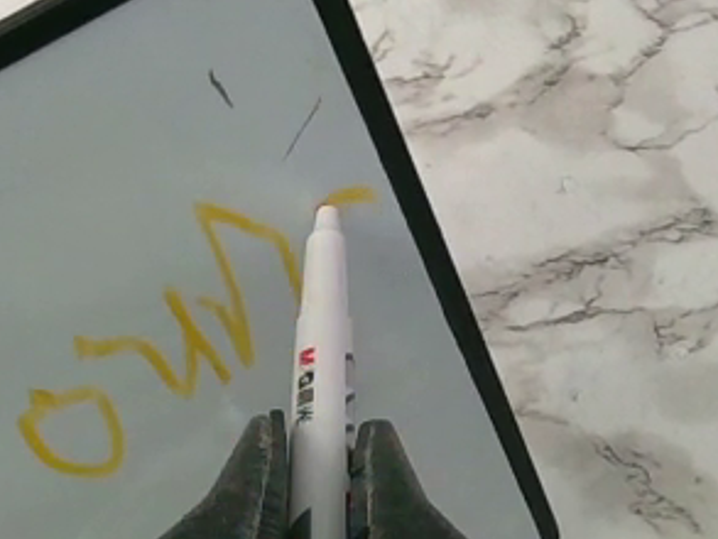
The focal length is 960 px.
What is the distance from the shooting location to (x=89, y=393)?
18.4cm

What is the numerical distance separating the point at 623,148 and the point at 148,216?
0.797 feet

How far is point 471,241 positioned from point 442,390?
0.478ft

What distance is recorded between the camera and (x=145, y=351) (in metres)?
0.184

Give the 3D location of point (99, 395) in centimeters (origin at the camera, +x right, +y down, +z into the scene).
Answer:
(-5.0, 2.4, 18.5)

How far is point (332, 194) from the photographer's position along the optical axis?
18.2 cm

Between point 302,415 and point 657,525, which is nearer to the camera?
point 302,415

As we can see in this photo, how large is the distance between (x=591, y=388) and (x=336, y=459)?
0.680ft

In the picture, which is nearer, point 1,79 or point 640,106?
point 1,79

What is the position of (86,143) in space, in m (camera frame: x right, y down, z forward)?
(-0.044, -0.020, 0.159)

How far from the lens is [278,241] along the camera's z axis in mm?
182

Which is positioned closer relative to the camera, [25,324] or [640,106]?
[25,324]

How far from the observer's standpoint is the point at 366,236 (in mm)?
190

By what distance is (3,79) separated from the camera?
0.495 ft

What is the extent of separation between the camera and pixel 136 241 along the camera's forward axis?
0.171 metres

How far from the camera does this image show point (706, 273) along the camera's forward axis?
337mm

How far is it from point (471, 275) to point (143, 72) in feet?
0.697
